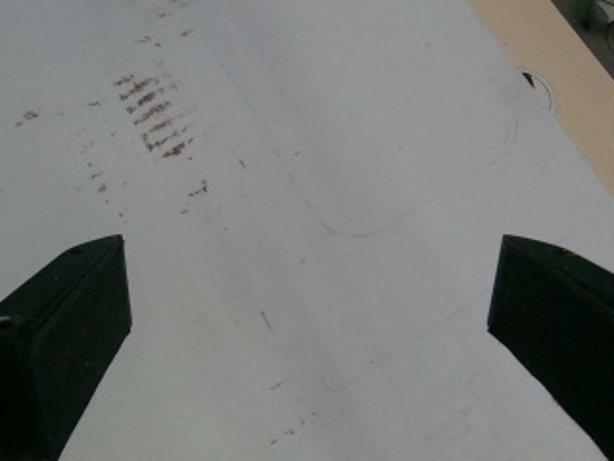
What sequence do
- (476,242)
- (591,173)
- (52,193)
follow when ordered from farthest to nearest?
(591,173)
(476,242)
(52,193)

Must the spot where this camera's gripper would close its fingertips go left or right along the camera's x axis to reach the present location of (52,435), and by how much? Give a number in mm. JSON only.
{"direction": "left", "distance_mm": 40}

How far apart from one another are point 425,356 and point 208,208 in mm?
172

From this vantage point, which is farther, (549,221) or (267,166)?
(549,221)

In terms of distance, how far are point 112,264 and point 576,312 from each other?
0.088 m

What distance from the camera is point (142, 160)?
27.5 centimetres

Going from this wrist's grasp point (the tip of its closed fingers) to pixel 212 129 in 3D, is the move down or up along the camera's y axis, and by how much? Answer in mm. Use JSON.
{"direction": "up", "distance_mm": 79}

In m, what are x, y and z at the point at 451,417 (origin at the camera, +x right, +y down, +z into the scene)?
(0.091, 0.119, 0.272)

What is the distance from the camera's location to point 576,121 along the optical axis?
356 mm

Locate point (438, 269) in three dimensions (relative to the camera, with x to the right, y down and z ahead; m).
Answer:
(0.088, 0.027, 0.292)

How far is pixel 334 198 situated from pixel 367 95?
8.5cm

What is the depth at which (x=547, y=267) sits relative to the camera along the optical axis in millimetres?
82

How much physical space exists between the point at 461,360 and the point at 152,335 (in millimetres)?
200

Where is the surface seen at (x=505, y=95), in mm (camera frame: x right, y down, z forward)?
(151, -103, 332)

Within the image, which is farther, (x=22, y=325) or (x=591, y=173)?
(x=591, y=173)

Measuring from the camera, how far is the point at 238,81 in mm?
299

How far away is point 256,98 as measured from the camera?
0.298 metres

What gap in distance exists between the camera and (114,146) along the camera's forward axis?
27.4 cm

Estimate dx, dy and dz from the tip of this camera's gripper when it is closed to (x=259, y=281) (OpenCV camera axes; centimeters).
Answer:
(-3.0, 2.5, 15.8)

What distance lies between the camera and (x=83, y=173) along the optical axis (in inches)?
10.50

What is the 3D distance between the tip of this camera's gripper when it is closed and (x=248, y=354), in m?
0.166

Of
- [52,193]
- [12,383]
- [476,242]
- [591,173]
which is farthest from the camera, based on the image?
[591,173]

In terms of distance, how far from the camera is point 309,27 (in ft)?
1.046

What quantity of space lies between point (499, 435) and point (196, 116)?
0.291m

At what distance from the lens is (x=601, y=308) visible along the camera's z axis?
0.232 feet

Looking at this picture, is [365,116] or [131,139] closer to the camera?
[131,139]
